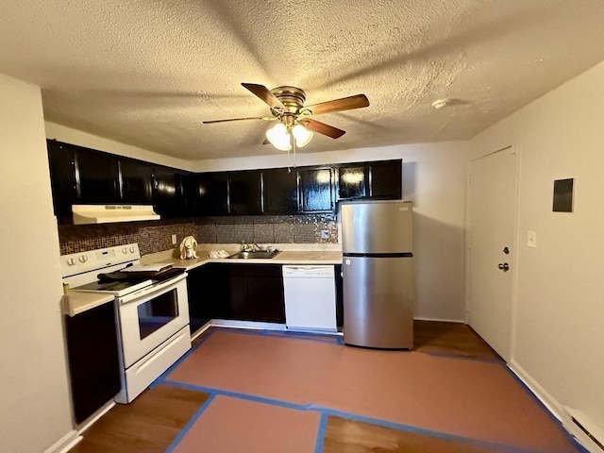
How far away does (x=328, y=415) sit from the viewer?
1921 millimetres

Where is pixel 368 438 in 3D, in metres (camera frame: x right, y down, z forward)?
(0.44, 1.39, 1.73)

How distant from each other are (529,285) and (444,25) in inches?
80.2

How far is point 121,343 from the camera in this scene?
2068mm

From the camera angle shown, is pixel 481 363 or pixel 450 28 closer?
pixel 450 28

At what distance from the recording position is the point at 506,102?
201 centimetres

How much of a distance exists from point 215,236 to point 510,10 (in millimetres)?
3772

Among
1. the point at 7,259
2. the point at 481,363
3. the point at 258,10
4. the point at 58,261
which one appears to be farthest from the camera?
the point at 481,363

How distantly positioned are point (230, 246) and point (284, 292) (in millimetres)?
1242

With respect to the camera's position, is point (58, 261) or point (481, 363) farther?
point (481, 363)

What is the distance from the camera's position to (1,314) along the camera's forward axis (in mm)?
1435

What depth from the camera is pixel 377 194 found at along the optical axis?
3.19 m

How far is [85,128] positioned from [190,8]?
2031mm

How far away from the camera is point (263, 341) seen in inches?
119

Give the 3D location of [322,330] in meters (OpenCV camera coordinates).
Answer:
(0.25, 1.26, 3.19)

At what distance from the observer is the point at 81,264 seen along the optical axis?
2.32 metres

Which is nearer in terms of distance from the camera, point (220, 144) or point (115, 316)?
point (115, 316)

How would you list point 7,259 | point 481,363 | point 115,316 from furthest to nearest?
point 481,363, point 115,316, point 7,259

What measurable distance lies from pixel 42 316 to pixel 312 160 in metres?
3.00

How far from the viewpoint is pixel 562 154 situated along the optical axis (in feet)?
5.75

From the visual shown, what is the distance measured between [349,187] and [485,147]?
57.2 inches

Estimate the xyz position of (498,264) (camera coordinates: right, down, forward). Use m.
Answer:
(1.88, 0.37, 2.52)

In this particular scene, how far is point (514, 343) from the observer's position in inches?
91.4
